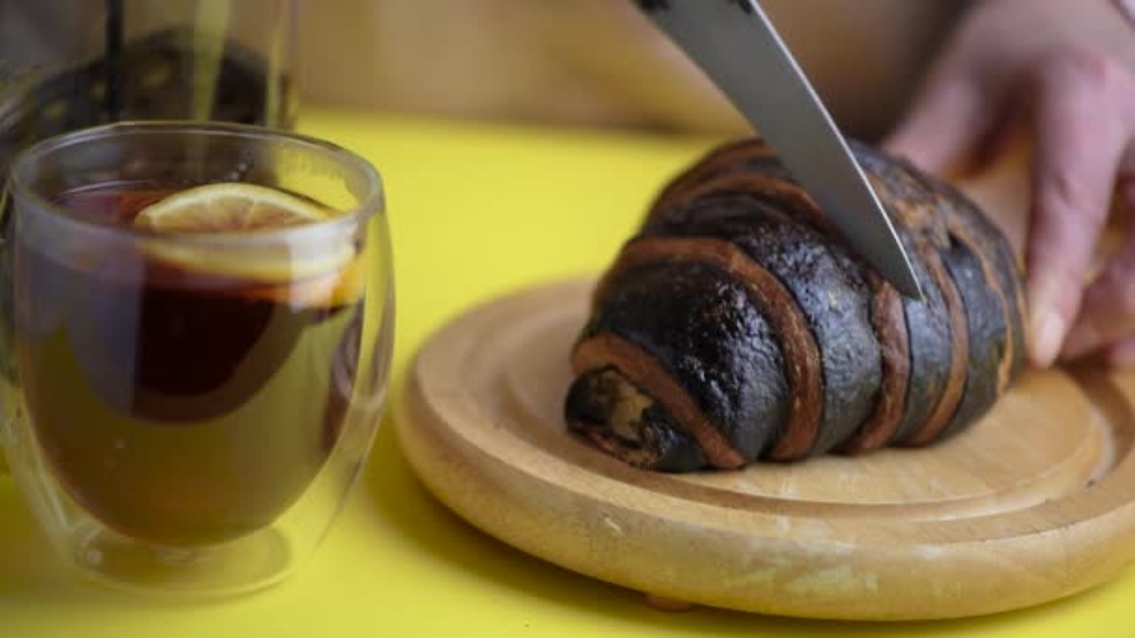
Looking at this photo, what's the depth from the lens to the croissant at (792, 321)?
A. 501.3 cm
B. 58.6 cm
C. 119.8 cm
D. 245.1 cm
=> B. 58.6 cm
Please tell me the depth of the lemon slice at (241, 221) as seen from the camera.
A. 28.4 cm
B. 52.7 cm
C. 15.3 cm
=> B. 52.7 cm
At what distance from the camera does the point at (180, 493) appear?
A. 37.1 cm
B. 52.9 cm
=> B. 52.9 cm
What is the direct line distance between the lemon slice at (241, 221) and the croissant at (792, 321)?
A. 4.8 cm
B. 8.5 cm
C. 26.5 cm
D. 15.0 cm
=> D. 15.0 cm
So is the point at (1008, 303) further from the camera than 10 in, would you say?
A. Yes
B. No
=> A. Yes
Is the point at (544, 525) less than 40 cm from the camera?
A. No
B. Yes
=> A. No
